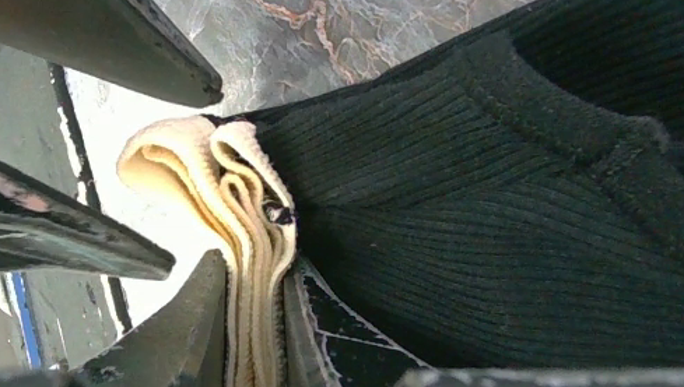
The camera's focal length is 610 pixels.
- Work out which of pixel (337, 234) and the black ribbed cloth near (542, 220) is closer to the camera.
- the black ribbed cloth near (542, 220)
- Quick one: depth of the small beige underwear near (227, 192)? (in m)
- approximately 0.124 meters
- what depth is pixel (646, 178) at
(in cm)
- approximately 7.8 centimeters
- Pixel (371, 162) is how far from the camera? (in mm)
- approximately 106 millimeters
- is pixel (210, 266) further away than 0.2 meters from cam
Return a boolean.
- false
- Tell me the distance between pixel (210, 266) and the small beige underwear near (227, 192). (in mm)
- approximately 16 millimeters
